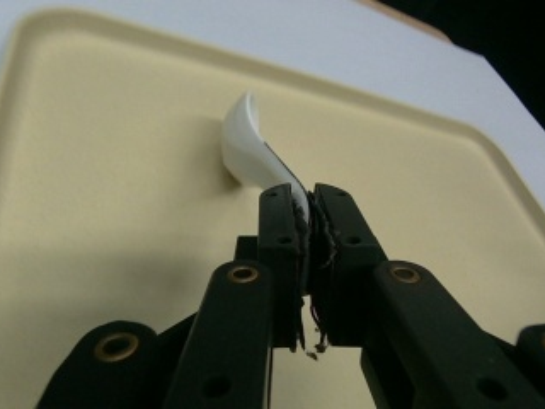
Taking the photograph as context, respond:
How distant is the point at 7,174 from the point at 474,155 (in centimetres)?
34.9

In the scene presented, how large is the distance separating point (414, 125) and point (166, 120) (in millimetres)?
218

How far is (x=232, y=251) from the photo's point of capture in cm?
16.3

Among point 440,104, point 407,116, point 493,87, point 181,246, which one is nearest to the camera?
point 181,246

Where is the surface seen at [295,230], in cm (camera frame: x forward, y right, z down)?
(8.6, 0.5, 0.6)

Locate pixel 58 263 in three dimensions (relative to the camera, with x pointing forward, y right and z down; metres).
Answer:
(0.128, -0.075, 0.021)

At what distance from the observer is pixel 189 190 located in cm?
17.2

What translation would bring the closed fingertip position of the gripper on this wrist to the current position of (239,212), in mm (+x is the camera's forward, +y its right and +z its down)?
(64, -24, -4)

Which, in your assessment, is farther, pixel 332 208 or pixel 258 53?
pixel 258 53

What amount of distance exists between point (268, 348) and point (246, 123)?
0.118 metres

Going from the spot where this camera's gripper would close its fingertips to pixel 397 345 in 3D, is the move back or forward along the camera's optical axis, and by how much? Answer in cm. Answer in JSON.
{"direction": "back", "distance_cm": 5.1}

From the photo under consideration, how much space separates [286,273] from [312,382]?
0.087 metres

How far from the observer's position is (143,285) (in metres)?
0.137

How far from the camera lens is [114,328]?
61mm

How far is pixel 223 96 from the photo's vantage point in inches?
8.76

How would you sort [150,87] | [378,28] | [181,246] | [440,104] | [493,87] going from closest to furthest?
[181,246] < [150,87] < [440,104] < [378,28] < [493,87]

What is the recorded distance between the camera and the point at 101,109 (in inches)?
6.89

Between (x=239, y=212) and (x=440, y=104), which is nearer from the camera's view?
(x=239, y=212)

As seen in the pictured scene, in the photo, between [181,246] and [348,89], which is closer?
[181,246]

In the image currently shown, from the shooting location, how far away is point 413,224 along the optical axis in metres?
0.237

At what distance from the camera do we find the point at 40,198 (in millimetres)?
138

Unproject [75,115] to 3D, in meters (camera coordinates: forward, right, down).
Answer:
(0.167, -0.090, -0.041)

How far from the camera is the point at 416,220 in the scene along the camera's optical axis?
24.0 cm

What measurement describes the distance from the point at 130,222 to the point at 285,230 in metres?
0.087

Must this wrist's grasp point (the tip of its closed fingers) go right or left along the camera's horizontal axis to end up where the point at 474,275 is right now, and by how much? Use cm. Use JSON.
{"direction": "right", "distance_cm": 12.0}

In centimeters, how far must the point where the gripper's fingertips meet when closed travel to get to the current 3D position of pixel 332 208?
1.9

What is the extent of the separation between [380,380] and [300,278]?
2.6 cm
